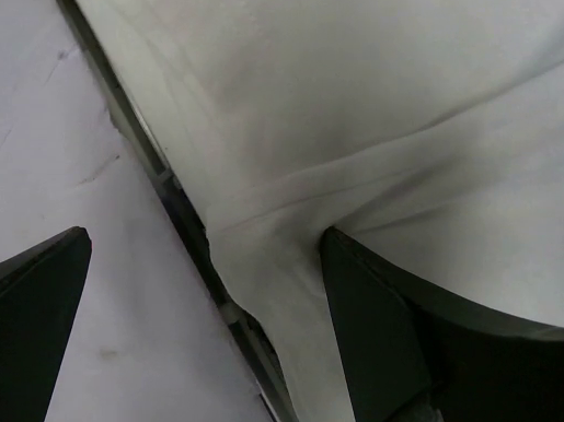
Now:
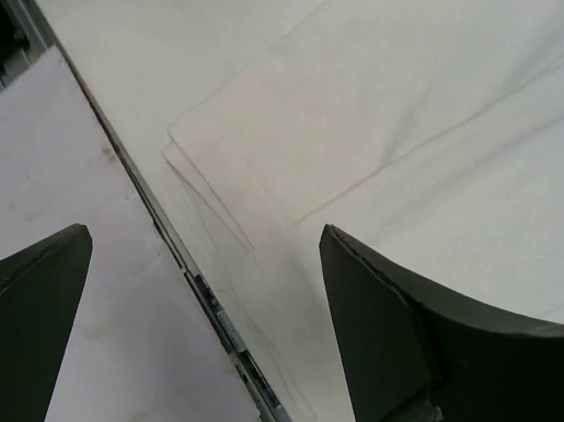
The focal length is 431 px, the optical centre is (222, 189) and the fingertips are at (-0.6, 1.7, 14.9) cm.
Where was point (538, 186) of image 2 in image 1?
out of view
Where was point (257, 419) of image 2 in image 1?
[256, 397]
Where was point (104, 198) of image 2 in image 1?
[33, 54]
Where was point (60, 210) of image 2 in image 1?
out of view
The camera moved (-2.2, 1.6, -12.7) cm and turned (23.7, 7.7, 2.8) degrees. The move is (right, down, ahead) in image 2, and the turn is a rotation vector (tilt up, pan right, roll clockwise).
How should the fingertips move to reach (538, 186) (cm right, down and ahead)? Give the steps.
Match in image 1: out of view, so can't triangulate
Estimated depth ≈ 22.5 cm
Right of the camera ≈ 16.7 cm
Down from the camera ≈ -0.1 cm
Offset = (right, down, depth) − fingertips = (16.7, -0.1, 22.5) − (-0.6, 1.7, 14.9) = (17.3, -1.8, 7.6) cm
Between the fingers? no
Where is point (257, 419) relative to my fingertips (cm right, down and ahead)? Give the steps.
Match in image 1: (256, 397)
Lens distortion: small
Corrected for the turn = (256, 397) rotated by (-23.7, -7.7, -2.8) degrees = (218, 690)
Shift in y = 690 − 419 = 271 px
Pixels from centre = 690 − 189 = 501 px
Depth = (focal length × move down − pixels from centre × move ahead) ÷ shift = (431 × 1.6 − 501 × (-12.7)) ÷ 271 = (689.6 − (-6362.7)) ÷ 271 = 7052.3 ÷ 271 = 26.0 cm
Right of the camera ≈ 2.1 cm
Down from the camera ≈ 14.1 cm
Offset = (right, down, depth) − fingertips = (2.1, 14.1, 26.0) − (-0.6, 1.7, 14.9) = (2.7, 12.4, 11.1) cm
Between the fingers? no
